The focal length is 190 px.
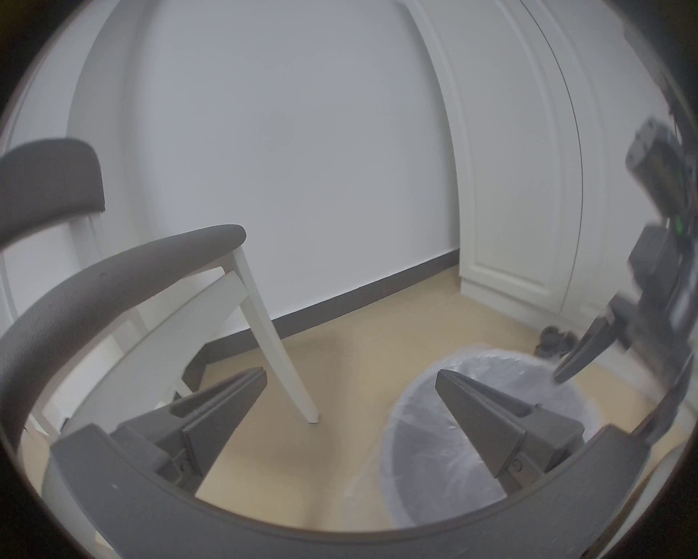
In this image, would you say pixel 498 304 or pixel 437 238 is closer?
pixel 498 304

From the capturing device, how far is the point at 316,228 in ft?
2.05

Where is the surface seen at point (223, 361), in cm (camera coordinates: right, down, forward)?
(-48.4, 31.1, 59.9)

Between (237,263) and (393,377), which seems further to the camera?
(393,377)

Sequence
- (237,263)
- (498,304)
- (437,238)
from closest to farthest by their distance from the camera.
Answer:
(237,263), (498,304), (437,238)

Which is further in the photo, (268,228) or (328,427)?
(268,228)

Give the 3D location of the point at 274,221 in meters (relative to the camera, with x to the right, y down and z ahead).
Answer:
(-0.242, -0.188, 0.562)

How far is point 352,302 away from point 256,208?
1.634 feet

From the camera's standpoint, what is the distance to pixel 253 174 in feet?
1.60

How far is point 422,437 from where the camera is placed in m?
0.16

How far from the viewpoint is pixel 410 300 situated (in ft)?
2.51

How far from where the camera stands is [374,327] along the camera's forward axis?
661 mm

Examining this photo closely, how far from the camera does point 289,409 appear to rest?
16.10 inches

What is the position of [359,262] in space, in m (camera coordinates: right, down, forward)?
(0.038, -0.071, 0.728)

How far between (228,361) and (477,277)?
98.7cm

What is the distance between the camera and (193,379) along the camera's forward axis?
18.61 inches

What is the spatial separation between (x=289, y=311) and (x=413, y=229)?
613 millimetres

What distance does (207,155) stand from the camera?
0.41 metres

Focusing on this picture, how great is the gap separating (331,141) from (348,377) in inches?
29.15

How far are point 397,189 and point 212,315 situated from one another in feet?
2.42

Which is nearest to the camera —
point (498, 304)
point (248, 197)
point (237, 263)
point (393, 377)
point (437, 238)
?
point (237, 263)

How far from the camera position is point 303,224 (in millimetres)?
601

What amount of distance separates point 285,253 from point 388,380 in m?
0.50
